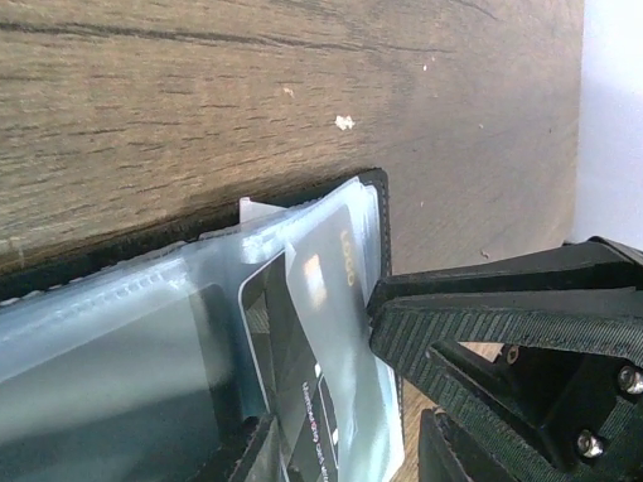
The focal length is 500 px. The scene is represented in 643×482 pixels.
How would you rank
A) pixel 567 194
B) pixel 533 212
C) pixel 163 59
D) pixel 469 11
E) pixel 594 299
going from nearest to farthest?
pixel 163 59 → pixel 594 299 → pixel 469 11 → pixel 533 212 → pixel 567 194

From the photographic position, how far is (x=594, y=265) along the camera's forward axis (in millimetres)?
141

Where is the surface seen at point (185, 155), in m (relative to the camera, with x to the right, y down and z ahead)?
(-0.025, -0.016, 0.095)

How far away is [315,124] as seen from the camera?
12.9cm

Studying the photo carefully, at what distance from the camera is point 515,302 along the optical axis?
0.122m

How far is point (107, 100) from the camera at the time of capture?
3.21 inches

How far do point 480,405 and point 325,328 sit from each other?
4.9 centimetres

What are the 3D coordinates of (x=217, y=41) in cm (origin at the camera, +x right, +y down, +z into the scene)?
(-2.0, -3.9, 10.0)

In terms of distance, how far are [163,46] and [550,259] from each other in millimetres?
120

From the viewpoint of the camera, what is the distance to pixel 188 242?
93 millimetres

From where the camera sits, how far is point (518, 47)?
29.2 centimetres

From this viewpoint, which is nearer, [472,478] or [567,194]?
[472,478]

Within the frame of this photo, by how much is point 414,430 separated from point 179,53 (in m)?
0.165

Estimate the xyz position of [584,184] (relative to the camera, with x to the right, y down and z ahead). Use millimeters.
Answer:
(314, -67, 574)

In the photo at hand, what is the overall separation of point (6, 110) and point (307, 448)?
8.3 centimetres

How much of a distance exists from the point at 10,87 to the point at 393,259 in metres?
0.124

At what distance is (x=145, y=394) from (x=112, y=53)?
0.054 m

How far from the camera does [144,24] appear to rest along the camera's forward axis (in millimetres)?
86

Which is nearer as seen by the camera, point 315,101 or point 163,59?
point 163,59

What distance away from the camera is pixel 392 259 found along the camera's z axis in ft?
0.561

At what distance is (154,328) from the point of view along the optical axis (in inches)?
3.06

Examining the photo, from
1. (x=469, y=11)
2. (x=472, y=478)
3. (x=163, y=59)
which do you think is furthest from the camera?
(x=469, y=11)

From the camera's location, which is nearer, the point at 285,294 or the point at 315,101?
the point at 285,294
